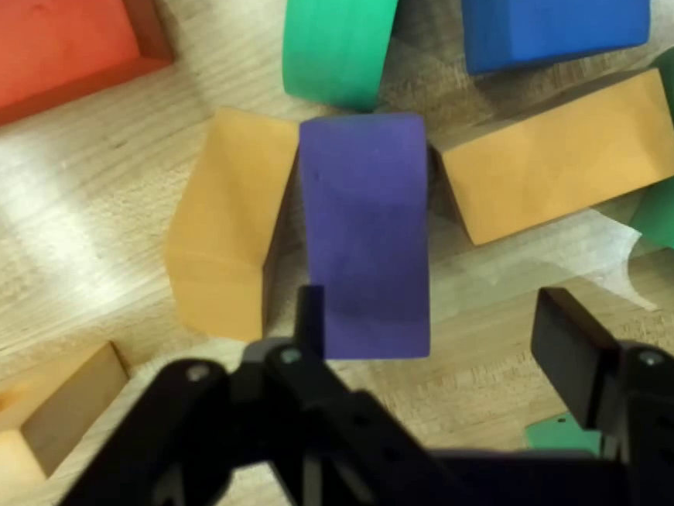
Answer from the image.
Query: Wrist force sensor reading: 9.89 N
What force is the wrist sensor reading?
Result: 9.89 N
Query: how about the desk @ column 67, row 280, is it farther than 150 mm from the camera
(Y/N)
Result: Y
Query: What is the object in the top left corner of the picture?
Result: It is a red block.
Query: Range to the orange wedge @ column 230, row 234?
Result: Approx. 214 mm
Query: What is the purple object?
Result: It is a rectangular block.
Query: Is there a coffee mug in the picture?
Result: No, there isn't.
